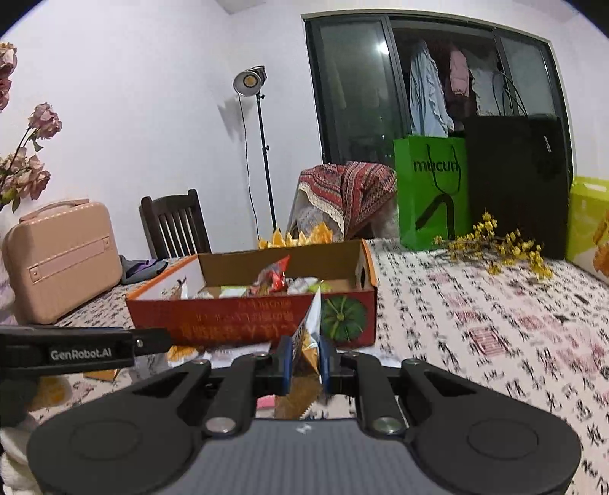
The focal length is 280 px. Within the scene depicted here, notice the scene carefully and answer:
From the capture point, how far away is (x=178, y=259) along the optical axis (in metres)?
0.86

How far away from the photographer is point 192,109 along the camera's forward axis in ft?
4.24

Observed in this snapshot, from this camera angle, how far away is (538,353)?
223 mm

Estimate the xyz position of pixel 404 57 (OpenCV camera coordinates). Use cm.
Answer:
(97.6, -214.1, 205.1)

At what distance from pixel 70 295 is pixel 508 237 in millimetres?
997

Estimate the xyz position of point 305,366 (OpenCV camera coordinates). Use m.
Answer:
(0.000, 0.039, 0.118)

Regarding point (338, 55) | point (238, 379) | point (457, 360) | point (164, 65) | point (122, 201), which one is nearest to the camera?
point (238, 379)

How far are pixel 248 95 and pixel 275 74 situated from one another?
1.273ft

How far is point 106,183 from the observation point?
2.513ft

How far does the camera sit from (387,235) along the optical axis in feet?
4.36

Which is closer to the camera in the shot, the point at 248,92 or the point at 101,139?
the point at 101,139

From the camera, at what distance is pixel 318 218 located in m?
1.25

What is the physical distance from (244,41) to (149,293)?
7.351ft

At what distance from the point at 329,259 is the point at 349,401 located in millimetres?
312

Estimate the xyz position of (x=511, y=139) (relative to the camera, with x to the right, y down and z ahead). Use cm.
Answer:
(46.2, -30.3, 45.5)

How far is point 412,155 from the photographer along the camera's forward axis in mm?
560

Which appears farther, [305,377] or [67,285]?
[67,285]

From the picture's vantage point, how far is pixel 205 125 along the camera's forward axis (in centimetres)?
145.3

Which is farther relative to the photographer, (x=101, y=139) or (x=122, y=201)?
(x=122, y=201)

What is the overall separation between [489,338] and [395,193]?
3.431ft

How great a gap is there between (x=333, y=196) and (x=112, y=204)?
925mm

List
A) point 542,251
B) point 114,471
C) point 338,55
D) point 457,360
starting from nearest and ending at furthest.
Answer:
point 114,471 → point 457,360 → point 542,251 → point 338,55

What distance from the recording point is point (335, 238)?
1.21 meters
